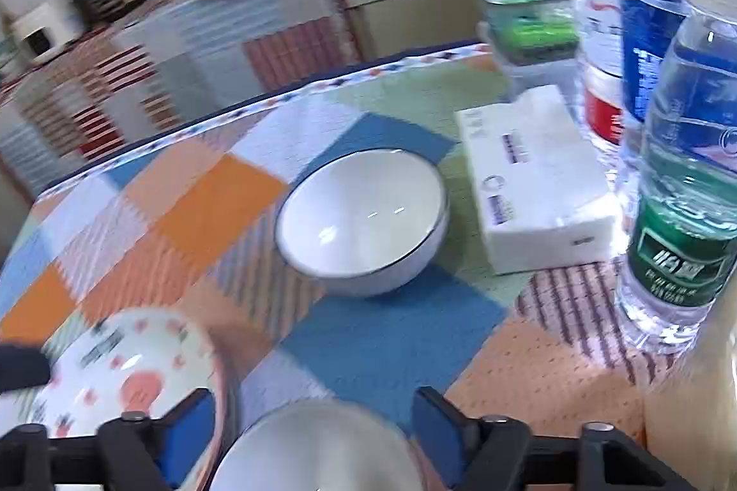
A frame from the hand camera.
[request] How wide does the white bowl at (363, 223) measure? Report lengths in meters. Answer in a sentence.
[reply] I'd estimate 0.115 m.
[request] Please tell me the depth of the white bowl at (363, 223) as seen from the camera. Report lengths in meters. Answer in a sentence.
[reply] The depth is 0.352 m.
